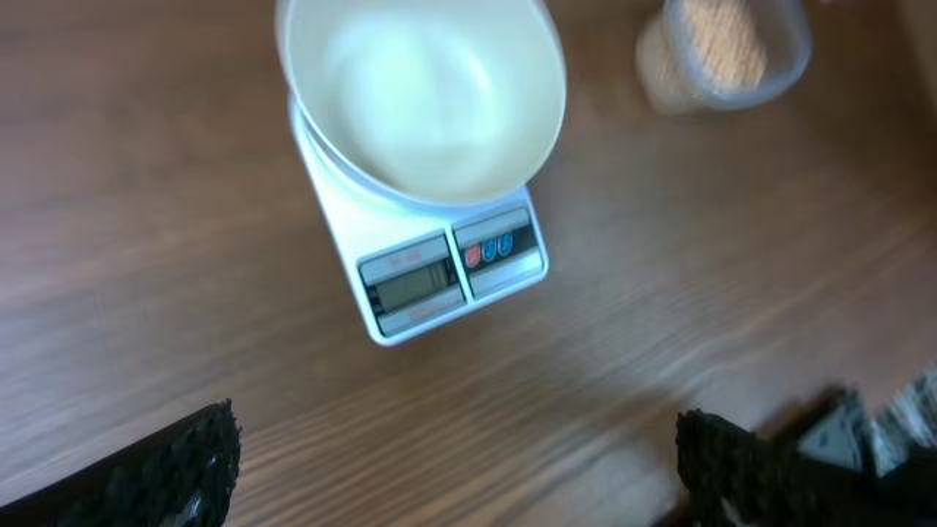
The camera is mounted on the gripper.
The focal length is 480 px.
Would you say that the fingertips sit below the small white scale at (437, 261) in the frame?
yes
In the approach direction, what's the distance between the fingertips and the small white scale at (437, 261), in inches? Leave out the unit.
9.3
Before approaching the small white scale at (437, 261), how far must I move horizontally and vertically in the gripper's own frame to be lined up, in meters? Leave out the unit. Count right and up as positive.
[-0.023, -0.076]
